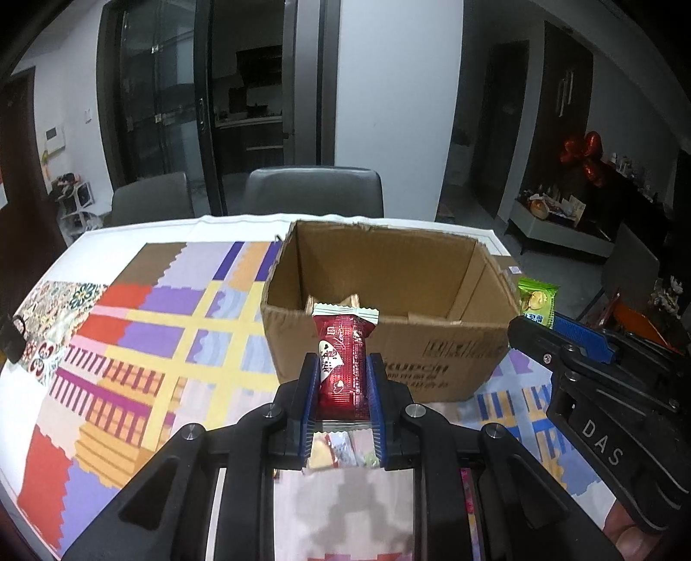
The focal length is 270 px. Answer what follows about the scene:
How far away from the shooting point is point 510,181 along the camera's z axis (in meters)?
2.093

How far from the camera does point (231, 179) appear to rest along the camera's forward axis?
9.520ft

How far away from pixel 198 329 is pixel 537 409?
51.9cm

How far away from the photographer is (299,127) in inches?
50.52

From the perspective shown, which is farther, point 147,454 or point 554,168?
point 554,168

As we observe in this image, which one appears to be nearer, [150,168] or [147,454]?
[147,454]

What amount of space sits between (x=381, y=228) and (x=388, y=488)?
29.0 centimetres

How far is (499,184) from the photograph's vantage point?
2334 mm

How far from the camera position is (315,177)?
25.52 inches

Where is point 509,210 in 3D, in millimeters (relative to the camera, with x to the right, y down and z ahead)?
(1658, -819, 2167)

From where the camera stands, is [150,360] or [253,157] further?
[253,157]

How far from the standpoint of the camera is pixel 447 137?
1.117 metres

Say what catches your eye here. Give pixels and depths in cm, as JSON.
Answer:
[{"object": "open cardboard box", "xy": [389, 345], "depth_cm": 21.2}, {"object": "patterned tablecloth", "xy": [130, 345], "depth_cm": 32.7}, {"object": "dark red snack packet", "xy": [343, 358], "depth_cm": 11.3}, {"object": "green packet", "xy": [538, 302], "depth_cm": 12.3}]

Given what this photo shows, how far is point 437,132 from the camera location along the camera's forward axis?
3.626 feet

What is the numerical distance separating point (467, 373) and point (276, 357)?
189 millimetres

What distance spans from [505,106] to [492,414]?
3.158m

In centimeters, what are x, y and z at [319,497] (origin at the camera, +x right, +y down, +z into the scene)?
(-2.3, 20.6, 21.0)

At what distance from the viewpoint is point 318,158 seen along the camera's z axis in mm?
1260
